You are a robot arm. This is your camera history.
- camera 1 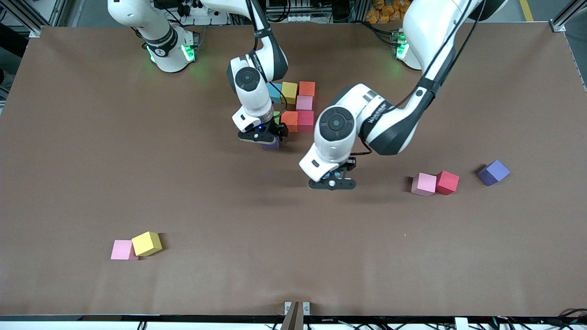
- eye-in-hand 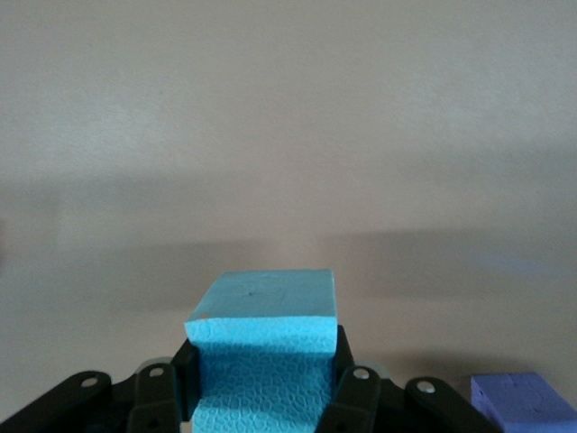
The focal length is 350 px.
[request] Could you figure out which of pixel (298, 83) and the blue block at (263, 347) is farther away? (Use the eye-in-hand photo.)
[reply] pixel (298, 83)
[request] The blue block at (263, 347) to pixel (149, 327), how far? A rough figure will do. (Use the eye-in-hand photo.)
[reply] ~26 cm
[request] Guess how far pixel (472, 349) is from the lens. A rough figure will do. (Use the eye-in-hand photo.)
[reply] ~33 cm
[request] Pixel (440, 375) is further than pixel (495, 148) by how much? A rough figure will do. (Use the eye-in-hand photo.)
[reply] ~5 cm
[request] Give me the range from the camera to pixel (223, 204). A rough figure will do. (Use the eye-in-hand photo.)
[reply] ~32 cm
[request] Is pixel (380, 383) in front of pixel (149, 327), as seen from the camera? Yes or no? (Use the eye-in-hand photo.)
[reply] yes
